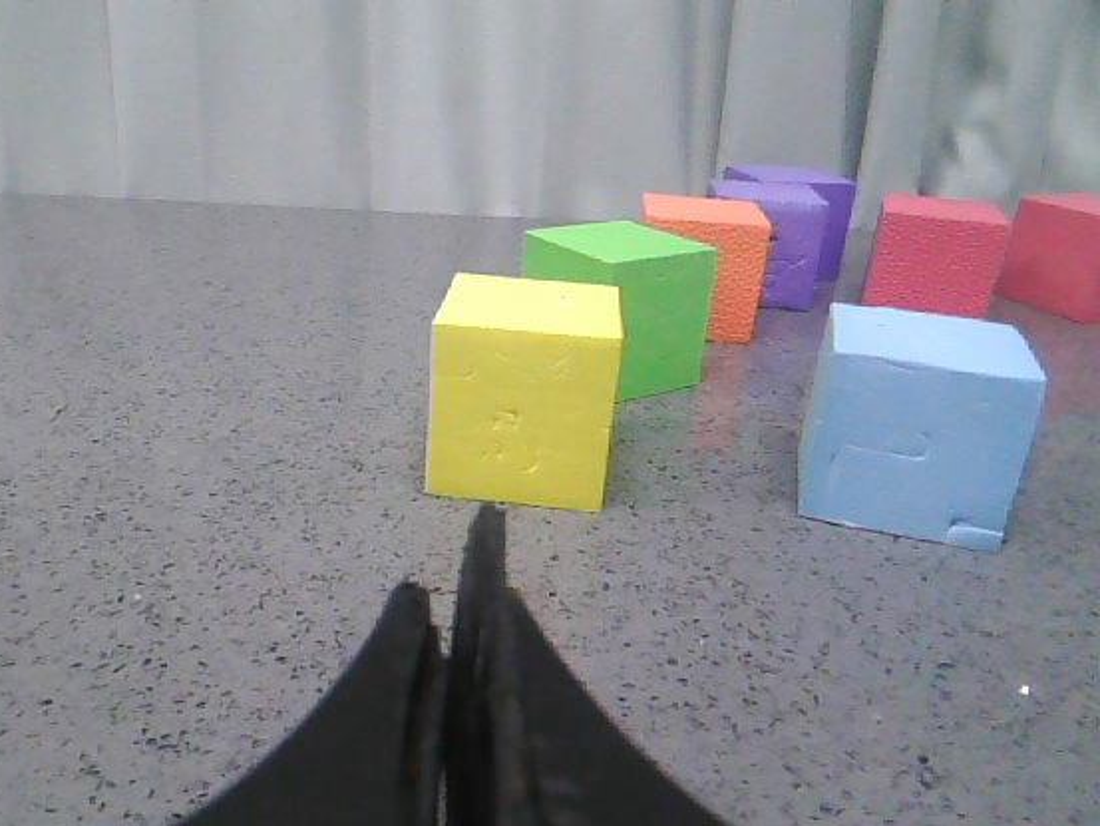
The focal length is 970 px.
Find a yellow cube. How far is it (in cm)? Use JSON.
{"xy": [528, 349], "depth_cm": 30.6}
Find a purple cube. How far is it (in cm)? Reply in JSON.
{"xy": [832, 188], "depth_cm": 59.0}
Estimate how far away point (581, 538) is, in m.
0.31
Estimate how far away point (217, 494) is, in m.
0.32
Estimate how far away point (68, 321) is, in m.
0.48
